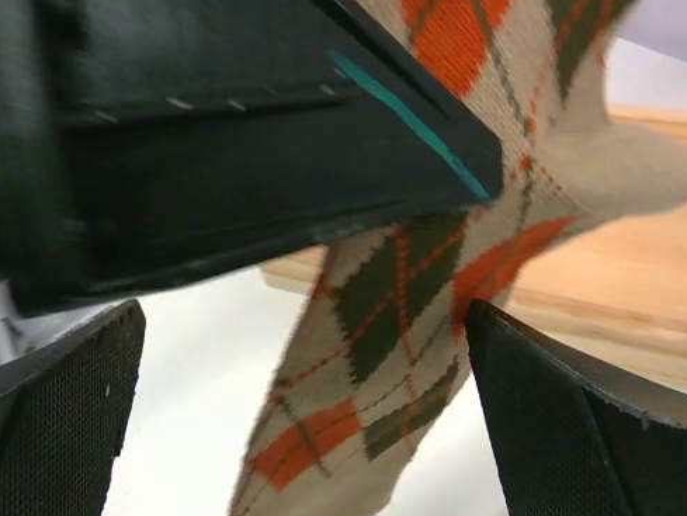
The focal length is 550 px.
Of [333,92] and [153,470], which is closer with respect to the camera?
[333,92]

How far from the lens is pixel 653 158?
0.12 metres

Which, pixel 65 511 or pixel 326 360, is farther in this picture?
pixel 326 360

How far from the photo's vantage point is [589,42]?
120mm

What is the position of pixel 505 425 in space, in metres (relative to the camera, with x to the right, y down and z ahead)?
(0.035, 0.037, 0.124)

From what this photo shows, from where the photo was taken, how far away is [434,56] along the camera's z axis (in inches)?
3.97

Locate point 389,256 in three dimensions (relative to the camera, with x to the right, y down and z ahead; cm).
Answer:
(1.0, 0.0, 11.6)

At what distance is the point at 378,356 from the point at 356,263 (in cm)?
3.4

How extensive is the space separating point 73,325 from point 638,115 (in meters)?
0.54

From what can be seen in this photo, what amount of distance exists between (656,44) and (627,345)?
0.43 meters

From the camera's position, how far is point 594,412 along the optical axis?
0.09m

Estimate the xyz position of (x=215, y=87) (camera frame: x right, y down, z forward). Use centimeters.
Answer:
(-1.8, -2.4, 7.6)

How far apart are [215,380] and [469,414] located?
188 millimetres

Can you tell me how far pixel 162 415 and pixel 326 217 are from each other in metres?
0.36

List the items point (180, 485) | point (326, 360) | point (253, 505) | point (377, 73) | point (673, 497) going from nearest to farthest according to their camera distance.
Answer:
point (673, 497) < point (377, 73) < point (326, 360) < point (253, 505) < point (180, 485)

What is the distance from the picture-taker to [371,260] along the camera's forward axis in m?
0.12

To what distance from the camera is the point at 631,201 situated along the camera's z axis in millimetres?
127

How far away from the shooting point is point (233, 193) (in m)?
0.08

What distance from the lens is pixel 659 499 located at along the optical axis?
7.1 centimetres

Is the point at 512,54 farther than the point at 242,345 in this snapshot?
No

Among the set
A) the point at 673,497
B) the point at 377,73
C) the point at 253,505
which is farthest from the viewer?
the point at 253,505

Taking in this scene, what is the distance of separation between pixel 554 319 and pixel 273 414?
0.934ft

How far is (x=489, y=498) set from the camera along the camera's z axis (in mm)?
345
